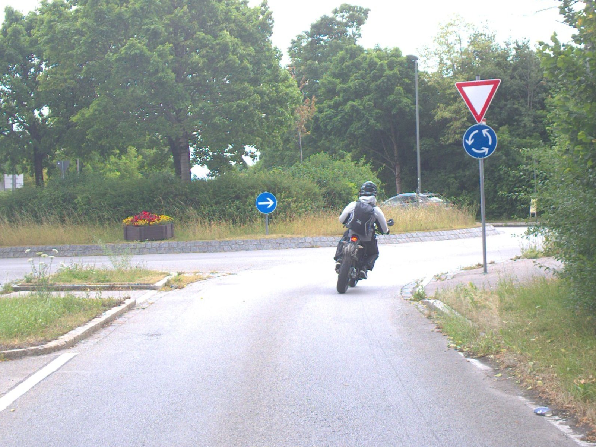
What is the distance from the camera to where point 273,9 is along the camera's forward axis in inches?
1538

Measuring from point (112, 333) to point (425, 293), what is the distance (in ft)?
23.0

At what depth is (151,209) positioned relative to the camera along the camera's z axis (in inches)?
1483

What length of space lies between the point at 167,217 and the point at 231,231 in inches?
81.2

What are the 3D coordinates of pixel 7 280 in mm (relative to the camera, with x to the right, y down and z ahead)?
(-5884, 1152, 25829)

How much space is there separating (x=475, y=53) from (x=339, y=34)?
15.9 meters

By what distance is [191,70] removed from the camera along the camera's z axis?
127 feet

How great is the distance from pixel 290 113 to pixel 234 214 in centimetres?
352

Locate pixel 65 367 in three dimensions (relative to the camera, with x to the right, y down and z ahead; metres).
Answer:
(-2.08, 1.28, 11.41)

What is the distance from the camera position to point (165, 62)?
3468cm

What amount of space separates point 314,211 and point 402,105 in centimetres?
2667

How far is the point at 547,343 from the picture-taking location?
12.9m

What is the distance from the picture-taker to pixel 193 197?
37.8 meters

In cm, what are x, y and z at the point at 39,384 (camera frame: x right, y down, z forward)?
(-208, 129, 1030)

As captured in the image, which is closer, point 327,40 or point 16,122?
point 16,122

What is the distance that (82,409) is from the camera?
928 cm

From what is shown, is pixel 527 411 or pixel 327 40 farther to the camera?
pixel 327 40

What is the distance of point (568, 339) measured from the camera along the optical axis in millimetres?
12997

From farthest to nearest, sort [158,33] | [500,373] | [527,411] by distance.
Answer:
1. [158,33]
2. [500,373]
3. [527,411]

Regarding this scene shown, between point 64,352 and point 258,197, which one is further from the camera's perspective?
point 258,197

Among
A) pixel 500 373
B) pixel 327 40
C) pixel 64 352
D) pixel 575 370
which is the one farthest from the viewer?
pixel 327 40

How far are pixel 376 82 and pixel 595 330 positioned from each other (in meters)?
52.7

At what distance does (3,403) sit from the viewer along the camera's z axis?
375 inches
